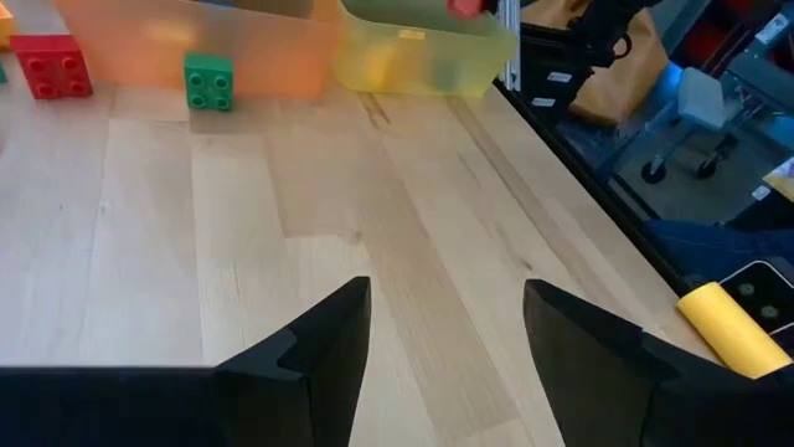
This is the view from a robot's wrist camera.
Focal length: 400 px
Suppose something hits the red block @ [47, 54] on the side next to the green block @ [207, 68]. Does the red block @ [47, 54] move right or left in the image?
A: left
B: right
A
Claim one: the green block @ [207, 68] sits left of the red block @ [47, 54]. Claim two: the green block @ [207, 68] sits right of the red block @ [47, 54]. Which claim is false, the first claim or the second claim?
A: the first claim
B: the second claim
A
